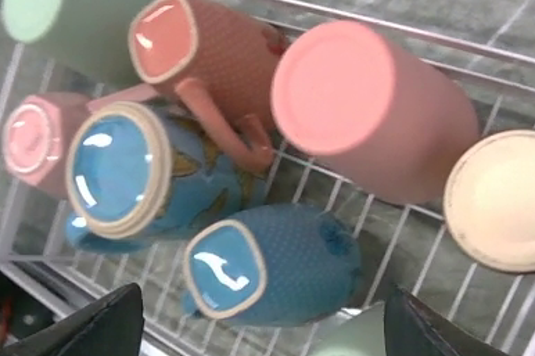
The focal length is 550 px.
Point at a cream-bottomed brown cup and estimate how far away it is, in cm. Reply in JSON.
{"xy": [519, 201], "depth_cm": 24.2}
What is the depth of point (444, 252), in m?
0.385
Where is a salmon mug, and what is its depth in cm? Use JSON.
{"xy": [189, 39], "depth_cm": 31.2}
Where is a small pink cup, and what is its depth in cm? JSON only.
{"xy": [40, 136], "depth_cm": 36.1}
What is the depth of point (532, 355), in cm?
22.6
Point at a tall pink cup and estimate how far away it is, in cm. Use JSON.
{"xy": [366, 101], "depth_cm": 23.1}
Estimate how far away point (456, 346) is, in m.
0.098
